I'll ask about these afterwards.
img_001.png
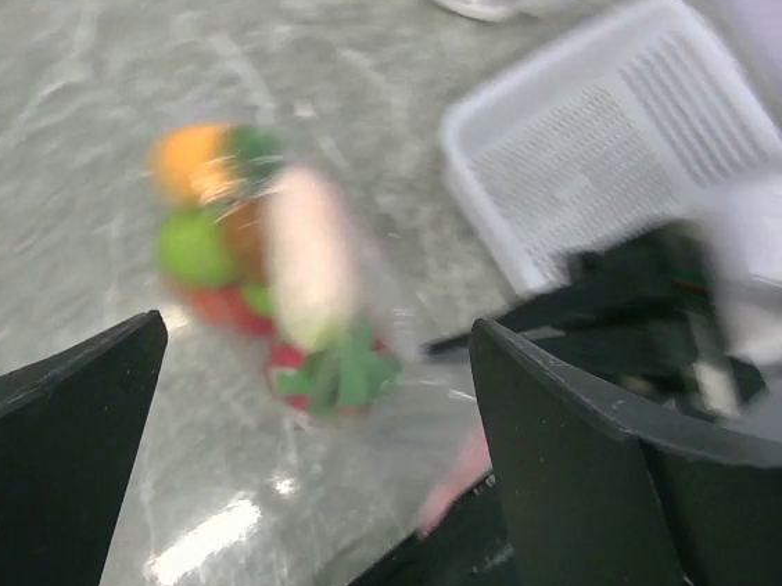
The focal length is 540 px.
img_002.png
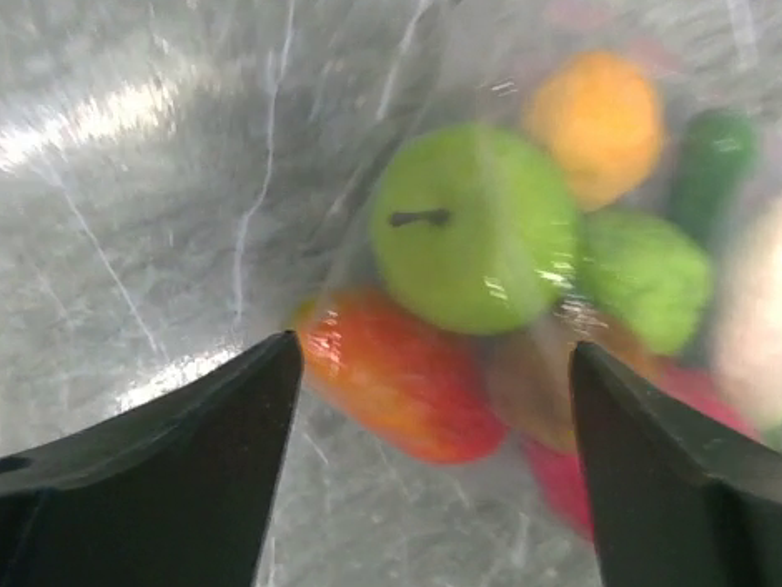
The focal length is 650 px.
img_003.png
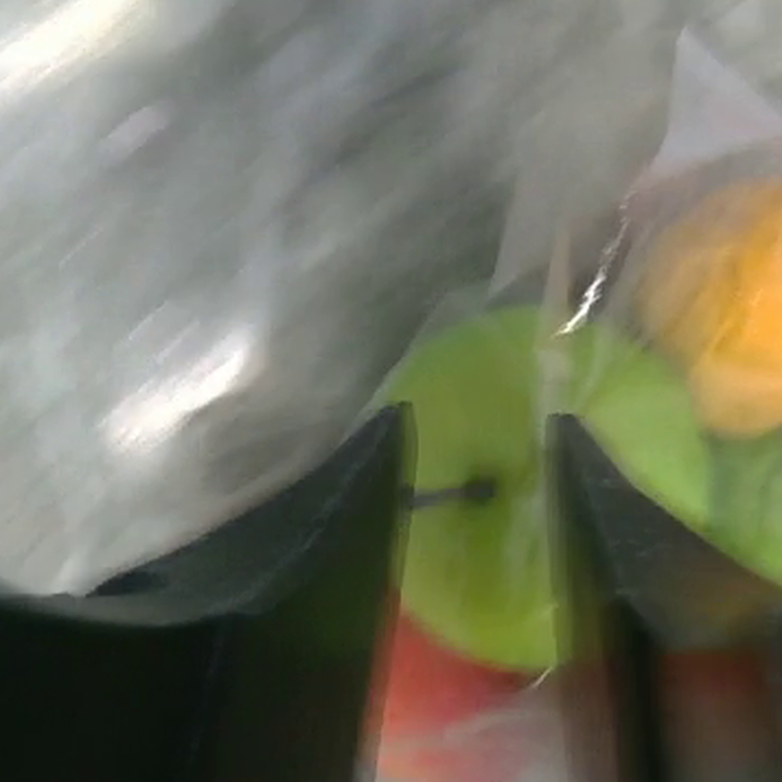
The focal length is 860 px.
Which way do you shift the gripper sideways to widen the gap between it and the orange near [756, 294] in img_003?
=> Left.
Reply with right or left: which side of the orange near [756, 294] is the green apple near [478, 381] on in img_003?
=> Left.
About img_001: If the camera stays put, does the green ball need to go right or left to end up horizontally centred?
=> Right.
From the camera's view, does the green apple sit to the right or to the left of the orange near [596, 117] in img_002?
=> Left.
